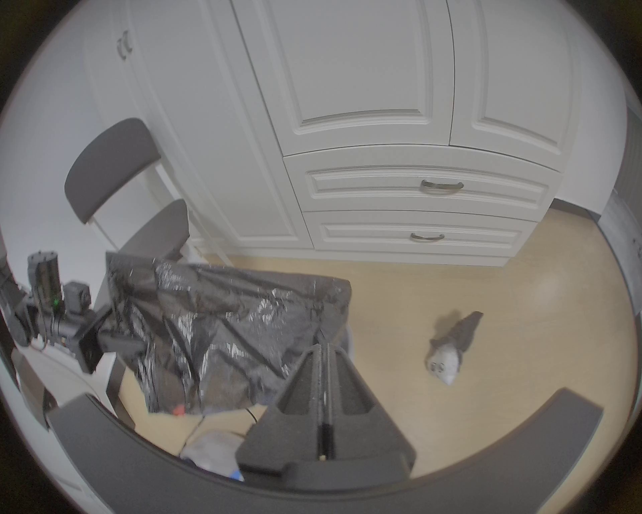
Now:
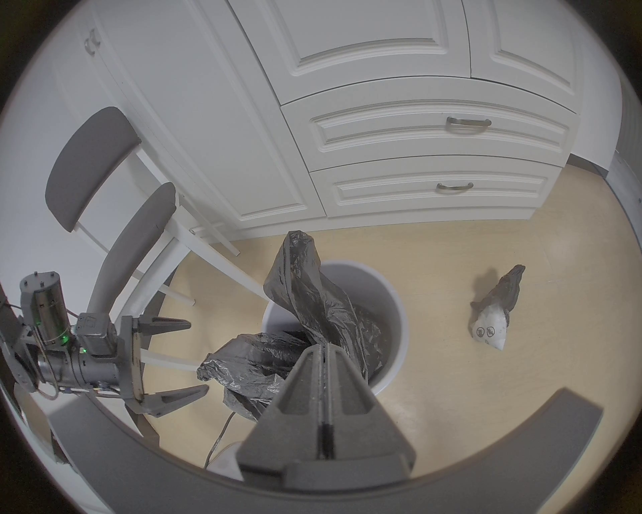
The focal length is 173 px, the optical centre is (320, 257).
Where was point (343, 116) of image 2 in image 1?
[333, 173]
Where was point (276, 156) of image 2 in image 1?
[276, 195]
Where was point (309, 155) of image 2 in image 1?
[303, 199]
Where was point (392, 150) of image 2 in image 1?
[372, 203]
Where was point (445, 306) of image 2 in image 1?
[406, 340]
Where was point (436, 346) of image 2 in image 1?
[392, 373]
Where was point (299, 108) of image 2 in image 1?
[298, 161]
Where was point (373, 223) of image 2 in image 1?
[355, 259]
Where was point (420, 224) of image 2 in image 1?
[396, 264]
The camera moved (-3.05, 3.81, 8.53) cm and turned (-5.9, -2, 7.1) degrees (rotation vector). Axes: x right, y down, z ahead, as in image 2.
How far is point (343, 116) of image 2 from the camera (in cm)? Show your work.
Same point in image 1: (333, 173)
Lens distortion: too large to triangulate
Depth by eye ≈ 30.3 cm
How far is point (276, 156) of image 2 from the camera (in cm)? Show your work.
Same point in image 1: (276, 195)
Lens distortion: too large to triangulate
Depth by eye ≈ 40.5 cm
